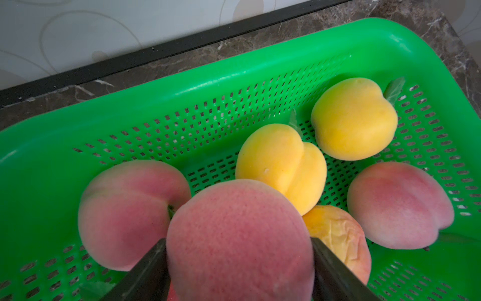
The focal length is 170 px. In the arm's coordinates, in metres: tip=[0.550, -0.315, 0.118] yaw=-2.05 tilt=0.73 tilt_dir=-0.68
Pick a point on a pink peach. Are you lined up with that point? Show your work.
Pink peach: at (239, 242)
Where the gripper would land if it went straight down: (238, 245)
Offset right in the picture: about -0.004 m
Offset up in the picture: about 0.008 m
Picture right, in the arm's axes = (cos(yaw), sin(yaw)) = (cos(-2.05), sin(-2.05)) = (-0.461, -0.887)
Picture up, in the arm's axes = (-sin(yaw), cos(yaw)) = (0.887, -0.461)
Move = offset right * picture right + offset up * picture up = -0.004 * (-0.461, -0.887) + 0.008 * (0.887, -0.461) = (0.009, 0.000) m
Goal = tip + move = (0.550, -0.315) + (0.009, 0.000) = (0.559, -0.315) m
Length of the move = sqrt(0.009^2 + 0.000^2) = 0.009 m
Lined up (within 0.02 m)? 0.009 < 0.02, so yes
